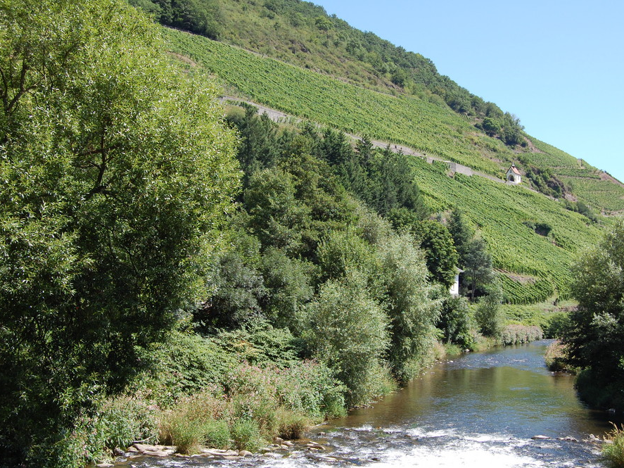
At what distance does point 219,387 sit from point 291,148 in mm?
33863

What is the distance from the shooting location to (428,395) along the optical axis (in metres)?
26.2

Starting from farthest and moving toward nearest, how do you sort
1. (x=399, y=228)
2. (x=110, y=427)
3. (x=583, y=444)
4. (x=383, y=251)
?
1. (x=399, y=228)
2. (x=383, y=251)
3. (x=583, y=444)
4. (x=110, y=427)

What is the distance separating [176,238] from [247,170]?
40536mm

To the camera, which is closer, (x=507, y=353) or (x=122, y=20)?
(x=122, y=20)

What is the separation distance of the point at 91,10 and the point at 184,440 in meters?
12.3

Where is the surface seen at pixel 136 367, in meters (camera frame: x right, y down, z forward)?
(-4.25, 3.21, 12.36)

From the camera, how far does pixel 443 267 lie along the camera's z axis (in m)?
62.9

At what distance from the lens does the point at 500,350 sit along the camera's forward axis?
50.6 m

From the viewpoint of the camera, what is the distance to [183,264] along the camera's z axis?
12487mm

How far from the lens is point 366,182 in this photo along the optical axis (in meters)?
62.5

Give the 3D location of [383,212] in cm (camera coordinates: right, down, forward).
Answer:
(907, -269, 6454)

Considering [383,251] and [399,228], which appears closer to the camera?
[383,251]

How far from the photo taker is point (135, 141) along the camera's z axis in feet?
38.6

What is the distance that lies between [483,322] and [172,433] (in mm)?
47091

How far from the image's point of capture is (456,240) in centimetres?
7526

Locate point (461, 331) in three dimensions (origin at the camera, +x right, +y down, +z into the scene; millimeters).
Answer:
(14160, 9277, 47946)

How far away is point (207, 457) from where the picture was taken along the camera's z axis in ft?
45.7

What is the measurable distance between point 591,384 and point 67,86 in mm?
27688

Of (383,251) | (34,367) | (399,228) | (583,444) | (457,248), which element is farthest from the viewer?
(457,248)

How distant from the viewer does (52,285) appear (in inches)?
408

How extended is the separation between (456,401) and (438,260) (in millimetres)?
39376

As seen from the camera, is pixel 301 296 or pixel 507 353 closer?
pixel 301 296
